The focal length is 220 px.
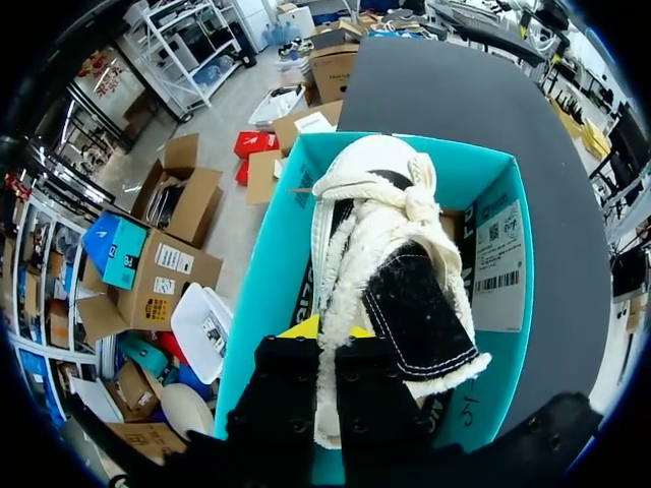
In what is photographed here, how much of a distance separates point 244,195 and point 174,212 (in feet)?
1.656

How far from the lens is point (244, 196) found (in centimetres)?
137.9

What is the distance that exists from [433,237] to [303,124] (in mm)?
761

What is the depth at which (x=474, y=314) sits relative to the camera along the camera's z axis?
187 mm

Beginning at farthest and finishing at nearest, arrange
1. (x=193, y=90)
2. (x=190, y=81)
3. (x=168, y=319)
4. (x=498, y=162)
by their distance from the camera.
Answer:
(x=193, y=90) > (x=190, y=81) > (x=168, y=319) > (x=498, y=162)

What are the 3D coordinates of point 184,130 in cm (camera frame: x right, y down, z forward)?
(-186.5, -141.6, 208.8)

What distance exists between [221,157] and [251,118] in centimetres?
54.2

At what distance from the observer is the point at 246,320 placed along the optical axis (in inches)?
5.71

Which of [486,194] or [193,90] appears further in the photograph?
[193,90]

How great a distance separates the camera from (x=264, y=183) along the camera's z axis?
2.783 ft

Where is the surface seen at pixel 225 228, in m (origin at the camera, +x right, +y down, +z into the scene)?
(-0.687, -0.072, 1.332)

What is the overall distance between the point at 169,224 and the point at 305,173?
1.218 m

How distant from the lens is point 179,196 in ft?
3.679

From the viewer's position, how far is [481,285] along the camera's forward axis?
0.186 meters

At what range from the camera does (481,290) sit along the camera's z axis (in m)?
0.184

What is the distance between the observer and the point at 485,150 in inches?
5.64

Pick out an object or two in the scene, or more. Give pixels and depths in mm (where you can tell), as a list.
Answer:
- shoe [388,235]
- shoebox [269,273]: 169 mm

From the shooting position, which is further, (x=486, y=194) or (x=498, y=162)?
(x=486, y=194)
